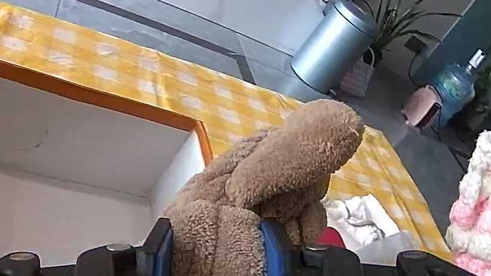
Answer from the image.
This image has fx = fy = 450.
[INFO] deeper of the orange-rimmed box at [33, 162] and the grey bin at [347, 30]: grey bin
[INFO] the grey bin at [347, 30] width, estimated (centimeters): 23.9
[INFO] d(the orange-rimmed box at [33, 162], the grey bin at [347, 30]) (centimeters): 170.4
